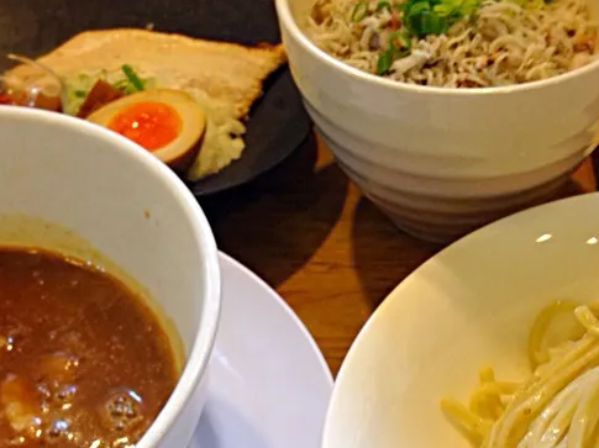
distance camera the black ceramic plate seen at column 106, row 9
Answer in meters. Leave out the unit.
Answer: 0.621
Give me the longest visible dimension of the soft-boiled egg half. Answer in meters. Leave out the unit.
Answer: 0.045
